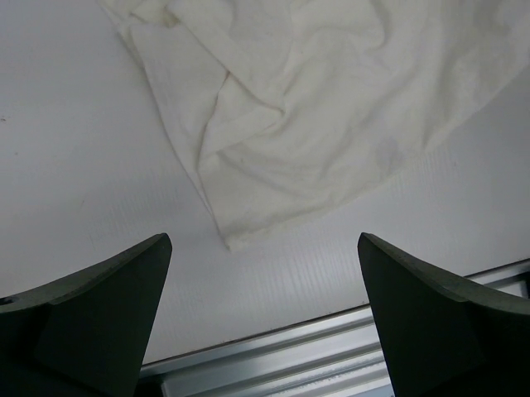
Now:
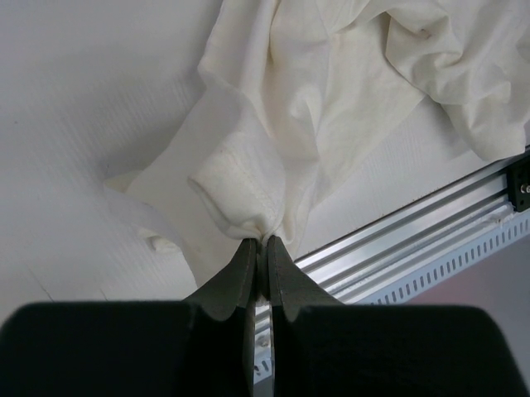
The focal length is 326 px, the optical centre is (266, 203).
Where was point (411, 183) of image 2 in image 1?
hidden
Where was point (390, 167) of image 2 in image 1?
hidden
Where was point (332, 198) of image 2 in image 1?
[300, 273]
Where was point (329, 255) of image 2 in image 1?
[291, 338]
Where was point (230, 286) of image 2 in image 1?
on the gripper
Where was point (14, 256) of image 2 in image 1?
out of view
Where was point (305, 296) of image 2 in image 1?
on the gripper
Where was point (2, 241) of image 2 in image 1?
out of view
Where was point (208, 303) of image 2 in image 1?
on the gripper
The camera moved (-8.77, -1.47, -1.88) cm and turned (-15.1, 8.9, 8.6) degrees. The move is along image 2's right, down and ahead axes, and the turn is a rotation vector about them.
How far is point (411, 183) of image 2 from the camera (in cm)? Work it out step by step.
Match in image 1: hidden, so can't triangulate
Depth by eye ≈ 38.6 cm
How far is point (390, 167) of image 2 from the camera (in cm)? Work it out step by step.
Match in image 1: hidden, so can't triangulate
Depth by eye ≈ 37.1 cm
